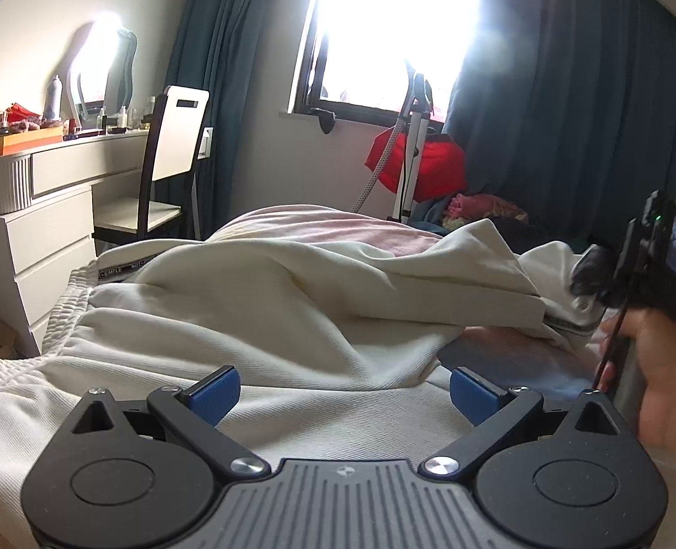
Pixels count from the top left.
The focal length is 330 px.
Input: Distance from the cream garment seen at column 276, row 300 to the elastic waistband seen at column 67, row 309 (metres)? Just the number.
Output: 0.201
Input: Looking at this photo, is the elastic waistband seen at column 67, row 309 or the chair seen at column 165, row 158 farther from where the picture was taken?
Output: chair
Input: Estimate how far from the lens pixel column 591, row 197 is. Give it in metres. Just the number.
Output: 1.377
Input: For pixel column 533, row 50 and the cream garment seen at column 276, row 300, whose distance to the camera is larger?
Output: pixel column 533, row 50
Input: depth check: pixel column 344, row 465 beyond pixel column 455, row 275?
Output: no
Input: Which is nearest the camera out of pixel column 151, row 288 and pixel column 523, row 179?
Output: pixel column 151, row 288
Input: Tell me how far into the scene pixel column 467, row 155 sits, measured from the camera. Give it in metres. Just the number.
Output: 1.427
